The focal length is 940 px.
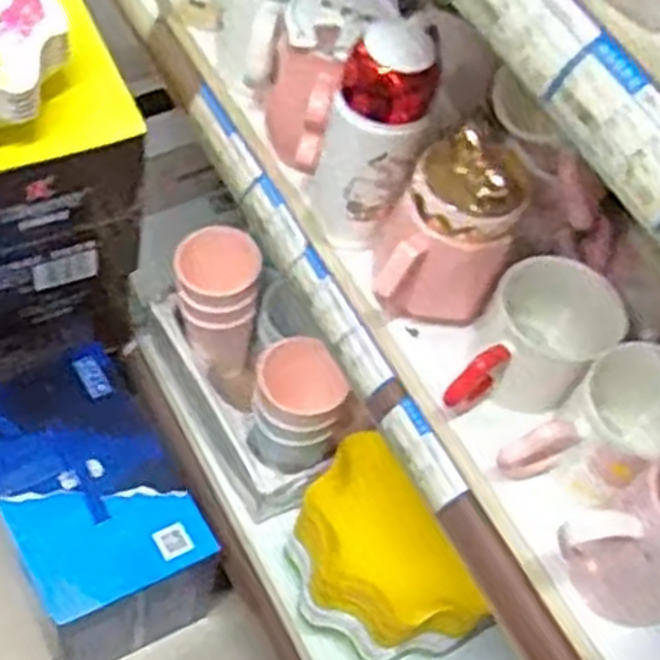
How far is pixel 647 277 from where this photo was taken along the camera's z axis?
2.350 ft

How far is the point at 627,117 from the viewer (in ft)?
1.443

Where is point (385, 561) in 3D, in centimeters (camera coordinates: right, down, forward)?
(4.5, 19.3, 78.2)

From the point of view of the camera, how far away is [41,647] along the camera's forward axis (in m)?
0.973

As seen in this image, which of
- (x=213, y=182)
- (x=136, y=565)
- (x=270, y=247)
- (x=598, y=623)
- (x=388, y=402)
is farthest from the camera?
(x=213, y=182)

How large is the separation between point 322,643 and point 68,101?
0.531 m

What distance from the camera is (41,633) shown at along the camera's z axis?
98.3cm

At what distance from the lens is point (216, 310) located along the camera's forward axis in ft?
3.075

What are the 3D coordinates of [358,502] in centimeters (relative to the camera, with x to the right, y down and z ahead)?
(2.2, 14.8, 80.6)

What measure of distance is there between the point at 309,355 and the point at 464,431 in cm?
32.2

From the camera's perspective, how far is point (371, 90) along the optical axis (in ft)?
2.222

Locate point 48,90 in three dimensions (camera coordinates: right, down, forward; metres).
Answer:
(-0.222, -0.186, 0.740)

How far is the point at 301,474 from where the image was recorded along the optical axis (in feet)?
2.956

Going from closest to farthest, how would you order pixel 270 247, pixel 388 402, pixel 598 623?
pixel 598 623 < pixel 388 402 < pixel 270 247

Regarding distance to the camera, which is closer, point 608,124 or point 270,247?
point 608,124

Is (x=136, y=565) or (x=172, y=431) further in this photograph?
(x=172, y=431)

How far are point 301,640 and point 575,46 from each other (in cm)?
60.3

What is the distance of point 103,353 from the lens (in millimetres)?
989

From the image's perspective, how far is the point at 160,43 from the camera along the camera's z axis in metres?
0.868

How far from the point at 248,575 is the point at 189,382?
0.687 feet

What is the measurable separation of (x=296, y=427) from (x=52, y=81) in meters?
0.357

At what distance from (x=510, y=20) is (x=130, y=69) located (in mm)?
727
